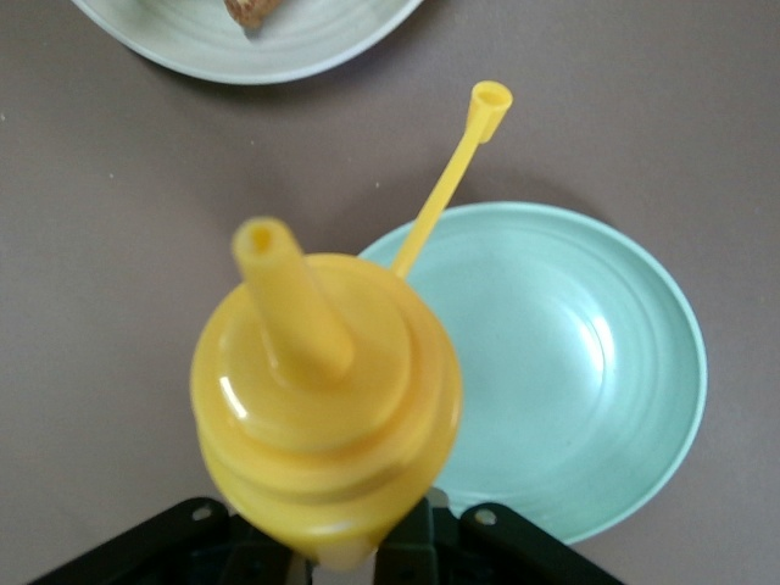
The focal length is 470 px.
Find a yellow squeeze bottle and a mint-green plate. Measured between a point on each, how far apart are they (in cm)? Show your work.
Yellow squeeze bottle: pixel (326, 374), depth ≈ 7.7 cm
Mint-green plate: pixel (575, 334), depth ≈ 24.5 cm
Offset in the image plane ≈ 10.6 cm
Depth offset = 24.5 − 7.7 = 16.8 cm
Distance = √(offset in the image plane² + depth offset²) = √(10.6² + 16.8²) = 19.9 cm
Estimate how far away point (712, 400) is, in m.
0.255
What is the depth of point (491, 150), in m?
0.221
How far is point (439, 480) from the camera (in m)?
0.280
